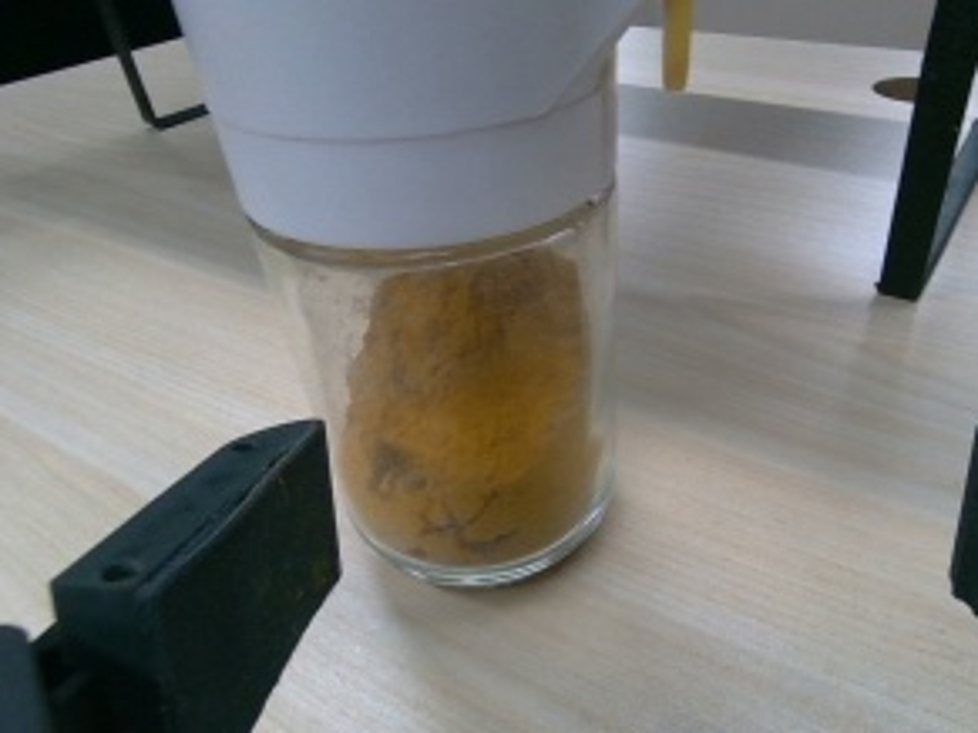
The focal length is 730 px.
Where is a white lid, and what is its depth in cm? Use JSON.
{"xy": [418, 129], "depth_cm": 8.6}
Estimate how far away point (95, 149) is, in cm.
35.4
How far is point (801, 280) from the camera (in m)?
0.230
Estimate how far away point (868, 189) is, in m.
0.277
